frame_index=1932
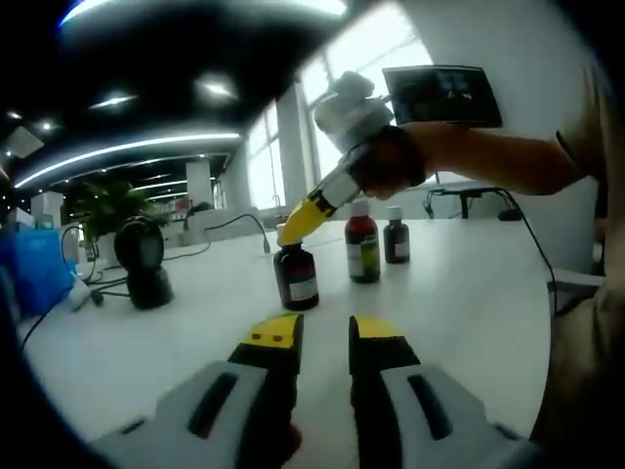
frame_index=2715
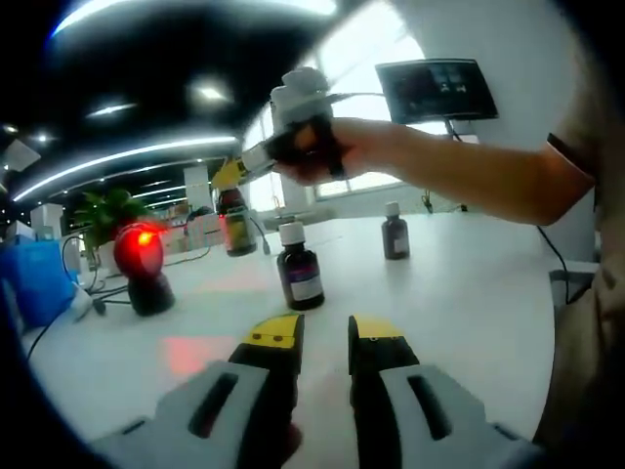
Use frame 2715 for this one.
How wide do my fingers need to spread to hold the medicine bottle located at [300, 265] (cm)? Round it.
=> 4 cm, roughly.
